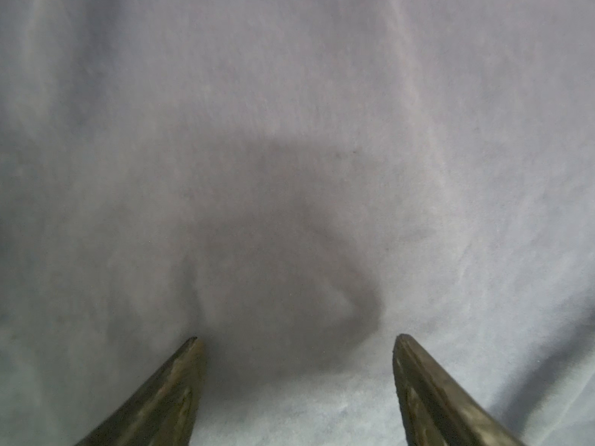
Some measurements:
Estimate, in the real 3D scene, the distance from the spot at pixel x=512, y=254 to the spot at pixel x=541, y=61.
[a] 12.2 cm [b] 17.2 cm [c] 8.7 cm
[c]
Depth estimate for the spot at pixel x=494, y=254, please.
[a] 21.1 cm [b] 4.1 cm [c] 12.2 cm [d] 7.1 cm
[c]
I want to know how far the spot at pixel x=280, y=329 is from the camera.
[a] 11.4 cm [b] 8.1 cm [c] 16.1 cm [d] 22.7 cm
[a]
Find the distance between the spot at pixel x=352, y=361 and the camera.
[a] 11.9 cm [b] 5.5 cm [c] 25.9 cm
[a]
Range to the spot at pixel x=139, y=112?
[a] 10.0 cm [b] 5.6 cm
[a]
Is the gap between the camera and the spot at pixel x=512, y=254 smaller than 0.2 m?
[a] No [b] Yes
[b]
